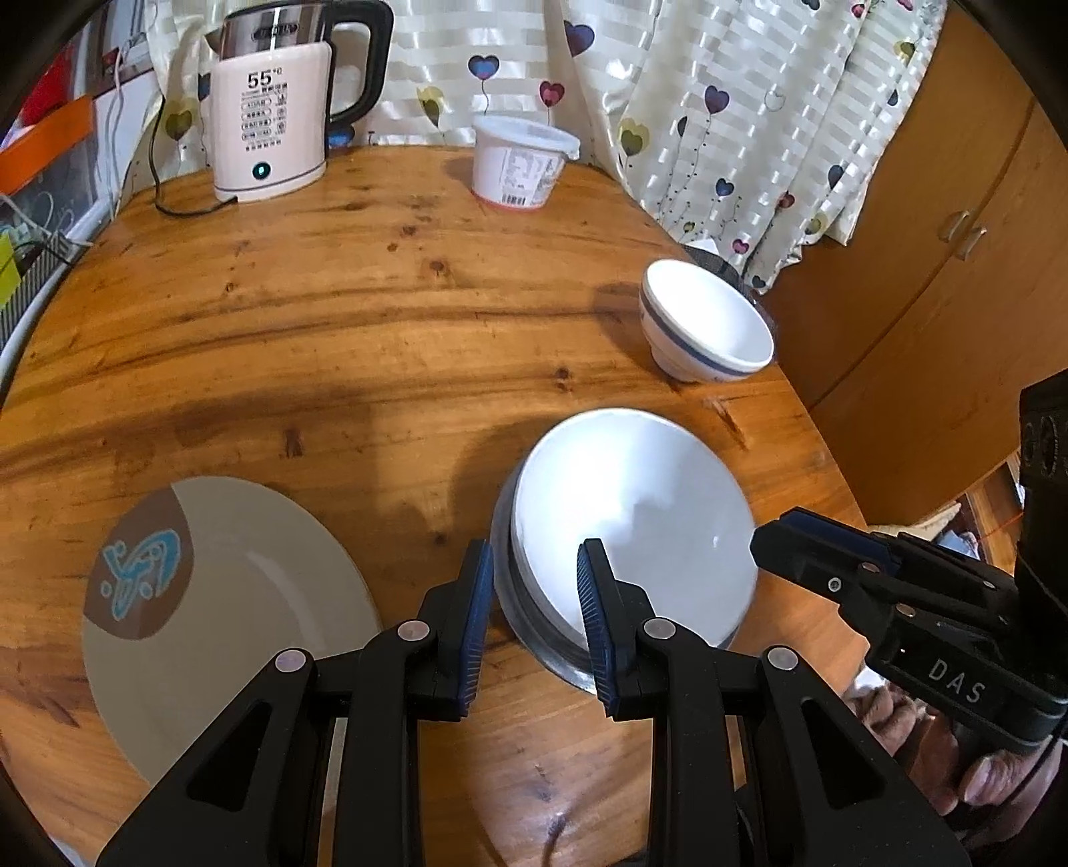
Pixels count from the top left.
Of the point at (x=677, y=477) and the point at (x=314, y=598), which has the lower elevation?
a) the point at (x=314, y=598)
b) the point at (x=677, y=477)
a
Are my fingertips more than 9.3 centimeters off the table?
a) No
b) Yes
a
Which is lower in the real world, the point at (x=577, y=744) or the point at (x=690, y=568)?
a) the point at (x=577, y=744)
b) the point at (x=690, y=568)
a
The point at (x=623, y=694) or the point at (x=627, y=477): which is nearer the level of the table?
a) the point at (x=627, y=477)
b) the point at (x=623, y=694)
a
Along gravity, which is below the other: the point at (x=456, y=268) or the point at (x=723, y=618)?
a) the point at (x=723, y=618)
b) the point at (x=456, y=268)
b
